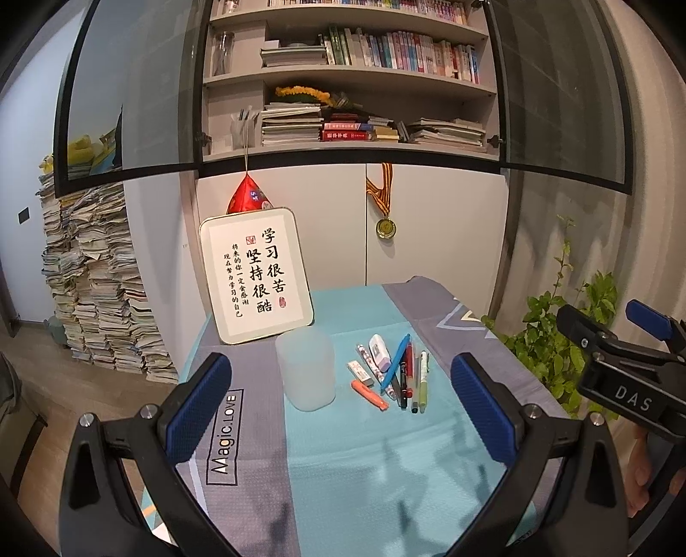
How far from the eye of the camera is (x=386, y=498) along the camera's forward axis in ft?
0.662

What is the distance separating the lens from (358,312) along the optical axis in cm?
55.6

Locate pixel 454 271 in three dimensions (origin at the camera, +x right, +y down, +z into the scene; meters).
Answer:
(0.395, -0.030, 0.889)

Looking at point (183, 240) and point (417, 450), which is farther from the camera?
point (183, 240)

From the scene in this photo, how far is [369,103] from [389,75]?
226 mm

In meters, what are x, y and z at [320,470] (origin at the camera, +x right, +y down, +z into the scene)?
(-0.026, 0.214, 0.238)

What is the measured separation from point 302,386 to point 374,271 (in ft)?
1.944

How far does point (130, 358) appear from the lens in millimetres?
914

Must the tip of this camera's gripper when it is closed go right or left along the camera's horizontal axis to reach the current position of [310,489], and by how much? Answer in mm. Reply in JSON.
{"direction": "left", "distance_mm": 36}

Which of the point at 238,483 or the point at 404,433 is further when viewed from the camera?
the point at 404,433

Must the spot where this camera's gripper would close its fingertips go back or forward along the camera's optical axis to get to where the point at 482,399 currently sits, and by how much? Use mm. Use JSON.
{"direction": "back", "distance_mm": 52}

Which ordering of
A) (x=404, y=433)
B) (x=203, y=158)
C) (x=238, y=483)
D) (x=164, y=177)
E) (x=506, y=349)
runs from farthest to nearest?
(x=203, y=158) > (x=164, y=177) > (x=506, y=349) > (x=404, y=433) > (x=238, y=483)

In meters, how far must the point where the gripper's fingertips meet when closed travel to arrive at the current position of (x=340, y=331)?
0.368

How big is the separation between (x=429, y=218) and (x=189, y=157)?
30.22 inches

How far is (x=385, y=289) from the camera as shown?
64.9 cm

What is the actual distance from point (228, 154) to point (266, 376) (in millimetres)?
633

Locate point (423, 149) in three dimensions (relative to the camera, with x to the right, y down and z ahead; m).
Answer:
(0.248, -0.408, 0.725)

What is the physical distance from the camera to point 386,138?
75.6 cm

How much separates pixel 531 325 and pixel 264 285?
65.7 centimetres

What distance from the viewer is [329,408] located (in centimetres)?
32.9

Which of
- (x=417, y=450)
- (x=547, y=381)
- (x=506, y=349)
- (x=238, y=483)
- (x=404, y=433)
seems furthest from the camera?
(x=547, y=381)

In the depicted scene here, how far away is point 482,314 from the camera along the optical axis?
0.989 meters

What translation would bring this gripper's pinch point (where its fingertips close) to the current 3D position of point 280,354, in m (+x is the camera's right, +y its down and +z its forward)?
(-0.076, 0.054, 0.166)

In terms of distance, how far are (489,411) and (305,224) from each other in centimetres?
74.1

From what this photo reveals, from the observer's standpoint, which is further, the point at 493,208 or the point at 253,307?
the point at 493,208

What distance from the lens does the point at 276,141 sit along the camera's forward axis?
708 mm

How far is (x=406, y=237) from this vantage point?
2.677ft
